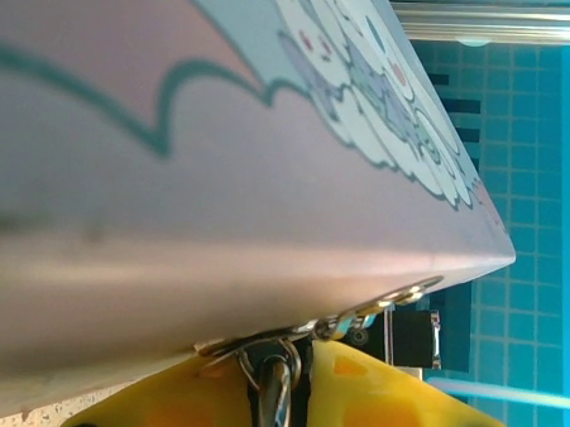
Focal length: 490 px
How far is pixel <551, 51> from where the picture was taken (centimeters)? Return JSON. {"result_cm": 69.2}
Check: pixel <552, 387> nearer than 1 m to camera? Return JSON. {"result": true}
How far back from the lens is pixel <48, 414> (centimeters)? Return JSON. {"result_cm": 22.6}
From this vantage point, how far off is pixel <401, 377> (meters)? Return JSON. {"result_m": 0.078}
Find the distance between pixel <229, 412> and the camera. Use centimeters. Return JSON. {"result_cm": 6.7}
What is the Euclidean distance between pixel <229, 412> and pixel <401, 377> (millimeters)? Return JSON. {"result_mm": 28}
